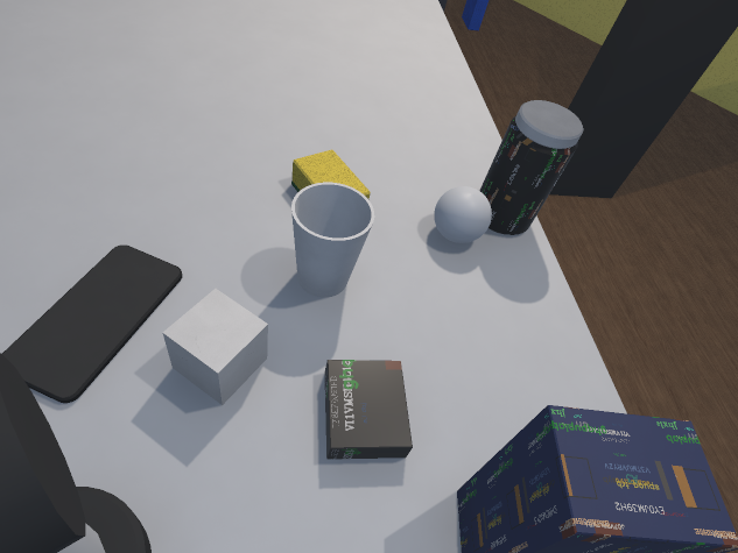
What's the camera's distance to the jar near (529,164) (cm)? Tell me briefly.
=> It's about 53.5 cm away.
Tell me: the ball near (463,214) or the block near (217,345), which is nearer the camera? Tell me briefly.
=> It looks like the block is nearer.
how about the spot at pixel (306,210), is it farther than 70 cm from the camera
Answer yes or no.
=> no
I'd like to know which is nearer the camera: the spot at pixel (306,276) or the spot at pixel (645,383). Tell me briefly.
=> The spot at pixel (306,276) is closer to the camera.
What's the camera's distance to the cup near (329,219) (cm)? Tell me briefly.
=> Maybe 50.3 cm.
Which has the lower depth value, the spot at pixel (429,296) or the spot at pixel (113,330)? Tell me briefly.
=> The spot at pixel (113,330), by the look of it.
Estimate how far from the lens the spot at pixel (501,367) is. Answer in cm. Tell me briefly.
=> About 49.5 cm from the camera.
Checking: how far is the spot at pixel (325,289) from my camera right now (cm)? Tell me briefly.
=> That's 49.8 cm.
